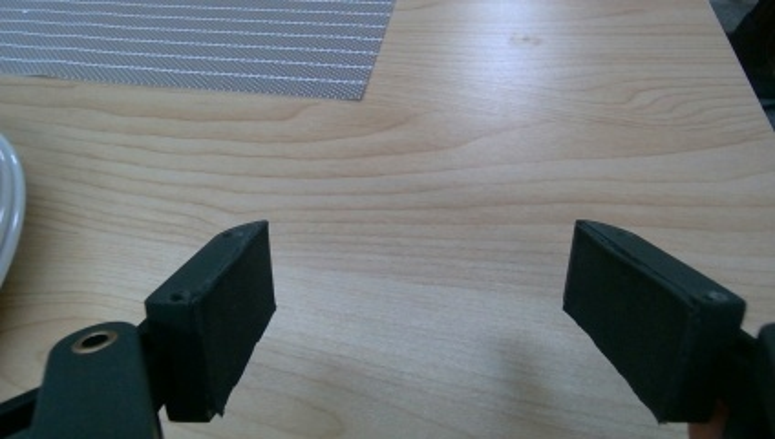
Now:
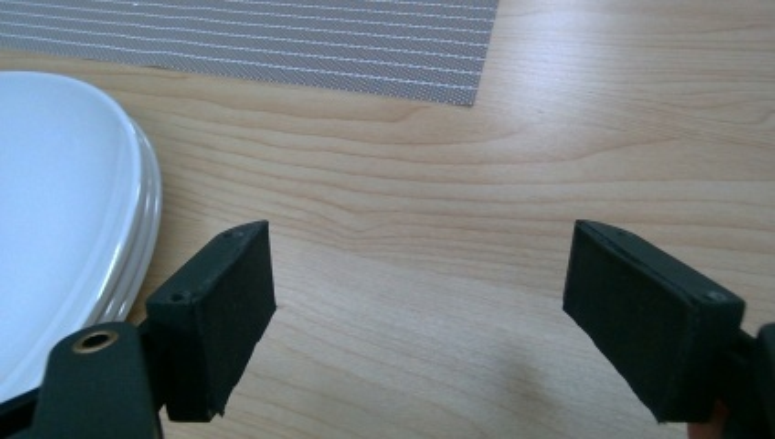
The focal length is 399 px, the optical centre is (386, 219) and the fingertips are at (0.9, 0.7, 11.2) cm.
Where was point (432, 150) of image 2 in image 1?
[317, 146]
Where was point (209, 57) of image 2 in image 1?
[100, 64]
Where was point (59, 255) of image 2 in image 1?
out of view
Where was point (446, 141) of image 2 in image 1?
[332, 136]
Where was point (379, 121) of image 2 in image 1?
[268, 121]
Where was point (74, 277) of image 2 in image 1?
out of view
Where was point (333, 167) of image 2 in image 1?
[218, 169]
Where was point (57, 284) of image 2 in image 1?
out of view
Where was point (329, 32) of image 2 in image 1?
[225, 33]
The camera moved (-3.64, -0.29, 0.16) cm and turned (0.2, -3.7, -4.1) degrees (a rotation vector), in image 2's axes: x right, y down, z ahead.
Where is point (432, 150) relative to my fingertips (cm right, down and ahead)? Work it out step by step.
In image 1: (317, 146)
Lens distortion: small
With the camera's turn undone = (317, 146) rotated by (-0.2, 3.7, 4.1) degrees = (349, 144)
Disparity in x = 349 - 432 = -83 px
Pixels from centre = 349 - 386 = -37 px
Depth = (focal length * move right - pixels from centre * move ahead) / disparity = (399 * (-3.64) - (-37) * 0.16) / (-83) = (-1452.36 - (-5.92)) / (-83) = -1446.44 / (-83) = 17.4 cm
Right of the camera = (x - centre x) * depth / focal length = (432 - 386) * 17.4 / 399 = 2.0 cm
Down from the camera = (y - centre y) * depth / focal length = (150 - 219) * 17.4 / 399 = -3.0 cm
Offset = (right, down, depth) - fingertips = (2.0, -3.0, 17.4) - (0.9, 0.7, 11.2) = (1.1, -3.7, 6.2) cm
Between the fingers? no
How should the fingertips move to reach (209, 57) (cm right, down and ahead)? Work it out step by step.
In image 1: (100, 64)
Lens distortion: small
With the camera's turn undone = (100, 64) rotated by (-0.2, 3.7, 4.1) degrees = (149, 54)
Disparity in x = 149 - 209 = -60 px
Pixels from centre = 149 - 386 = -237 px
Depth = (focal length * move right - pixels from centre * move ahead) / disparity = (399 * (-3.64) - (-237) * 0.16) / (-60) = (-1452.36 - (-37.92)) / (-60) = -1414.44 / (-60) = 23.6 cm
Right of the camera ≈ -10.6 cm
Down from the camera ≈ -9.6 cm
Offset = (right, down, depth) - fingertips = (-10.6, -9.6, 23.6) - (0.9, 0.7, 11.2) = (-11.5, -10.3, 12.4) cm
Between the fingers? no
